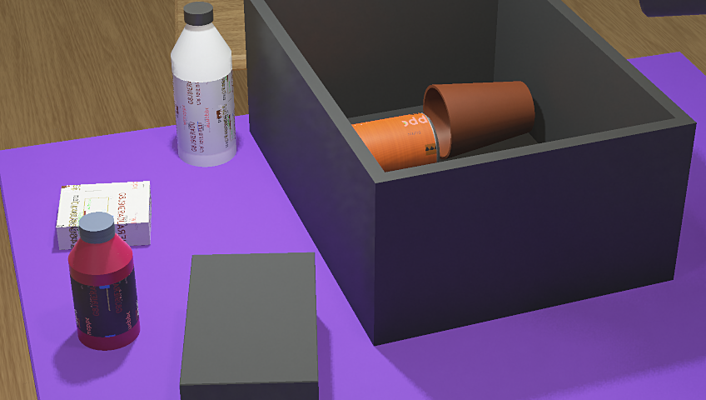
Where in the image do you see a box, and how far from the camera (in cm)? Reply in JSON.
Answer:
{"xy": [111, 200], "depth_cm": 141.7}

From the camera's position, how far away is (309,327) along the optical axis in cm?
118.0

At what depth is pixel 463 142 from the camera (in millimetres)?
1493

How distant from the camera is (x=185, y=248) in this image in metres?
1.396

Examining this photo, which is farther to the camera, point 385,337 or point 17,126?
point 17,126

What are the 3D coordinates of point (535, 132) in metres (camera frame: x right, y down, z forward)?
(0.198, -0.073, 1.559)

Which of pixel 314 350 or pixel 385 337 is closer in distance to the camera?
pixel 314 350

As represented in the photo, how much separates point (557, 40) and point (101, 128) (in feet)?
6.240

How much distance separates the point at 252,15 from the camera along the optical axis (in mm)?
1474

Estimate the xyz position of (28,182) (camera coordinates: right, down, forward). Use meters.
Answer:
(-0.338, -0.018, 1.496)

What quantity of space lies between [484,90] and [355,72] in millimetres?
155

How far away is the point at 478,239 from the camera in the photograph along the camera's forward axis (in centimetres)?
124.5

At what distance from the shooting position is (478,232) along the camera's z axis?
4.070 feet

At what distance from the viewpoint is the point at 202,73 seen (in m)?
1.463

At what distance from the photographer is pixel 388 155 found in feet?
4.744

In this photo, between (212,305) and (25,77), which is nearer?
(212,305)

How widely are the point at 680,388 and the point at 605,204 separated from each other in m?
0.174

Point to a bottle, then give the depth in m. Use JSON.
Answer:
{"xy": [203, 91], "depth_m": 1.474}

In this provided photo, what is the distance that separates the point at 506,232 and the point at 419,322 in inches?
4.37
